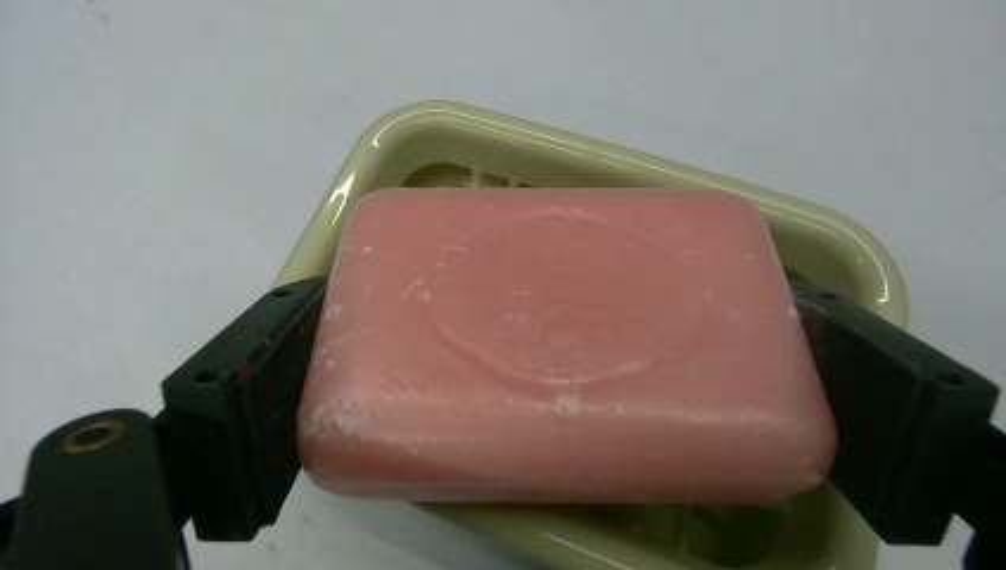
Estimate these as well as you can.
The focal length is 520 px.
the on-screen vertical direction for getting the soap dish at (456, 146) to the pink soap at (561, 362) is down
With the pink soap at (561, 362) as reference, camera depth of the soap dish at (456, 146): farther.
